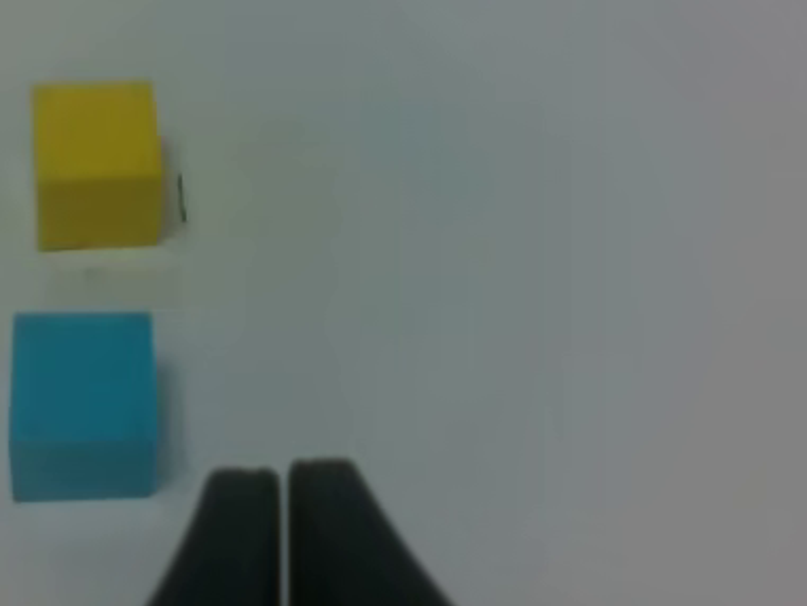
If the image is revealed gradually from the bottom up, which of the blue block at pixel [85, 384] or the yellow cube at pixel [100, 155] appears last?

The yellow cube

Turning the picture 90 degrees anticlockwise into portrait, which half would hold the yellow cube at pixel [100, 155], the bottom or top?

Bottom

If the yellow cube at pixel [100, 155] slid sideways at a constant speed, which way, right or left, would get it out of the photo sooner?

Left

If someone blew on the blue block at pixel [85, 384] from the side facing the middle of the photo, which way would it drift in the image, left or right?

Left

